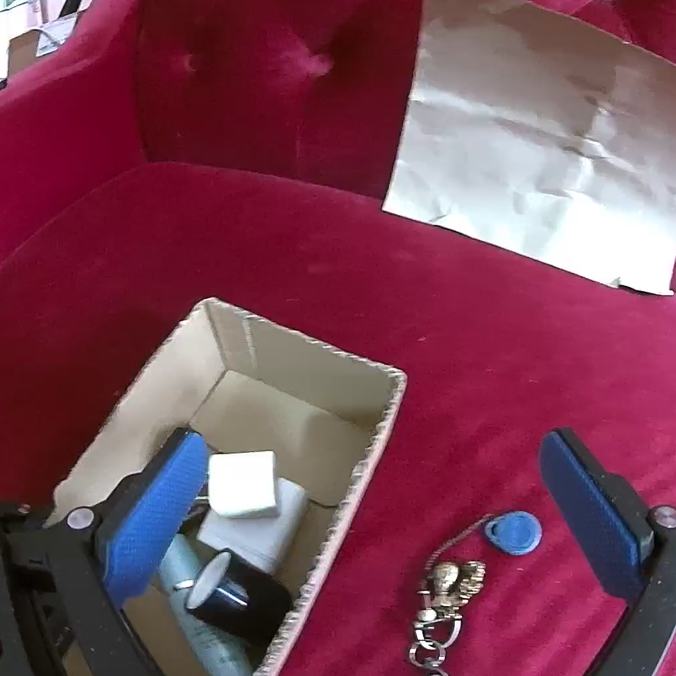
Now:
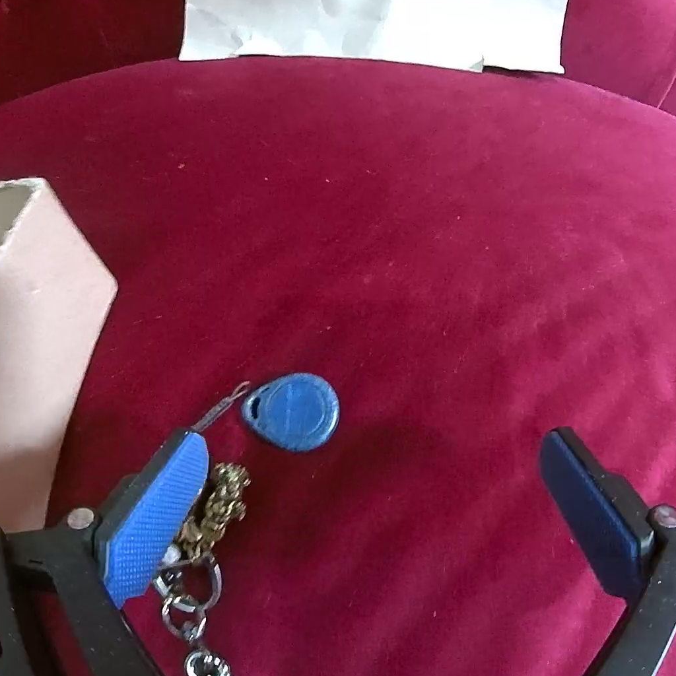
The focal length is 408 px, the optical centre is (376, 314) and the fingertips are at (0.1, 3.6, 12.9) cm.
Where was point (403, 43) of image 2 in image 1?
[567, 253]
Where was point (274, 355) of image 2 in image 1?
[503, 498]
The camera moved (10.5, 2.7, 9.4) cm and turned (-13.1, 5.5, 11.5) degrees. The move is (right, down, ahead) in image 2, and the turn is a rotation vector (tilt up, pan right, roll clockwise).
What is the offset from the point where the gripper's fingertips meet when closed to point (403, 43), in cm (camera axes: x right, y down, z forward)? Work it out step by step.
Same point in image 1: (567, 253)
Lens distortion: too large to triangulate
Estimated depth: about 25.0 cm
Right of the camera: about 2.0 cm
Down from the camera: about -19.8 cm
Offset = (right, down, depth) - fingertips = (2.0, -19.8, 25.0) - (0.1, 3.6, 12.9) = (1.9, -23.4, 12.1) cm
Between the fingers? no
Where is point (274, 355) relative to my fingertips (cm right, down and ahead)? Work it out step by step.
Same point in image 1: (503, 498)
Lens distortion: too large to triangulate
Estimated depth: about 14.4 cm
Right of the camera = (x - centre x) * depth / focal length = (274 - 376) * 14.4 / 408 = -3.6 cm
Down from the camera = (y - centre y) * depth / focal length = (355 - 314) * 14.4 / 408 = 1.4 cm
Offset = (right, down, depth) - fingertips = (-3.6, 1.4, 14.4) - (0.1, 3.6, 12.9) = (-3.7, -2.2, 1.5) cm
Between the fingers? no
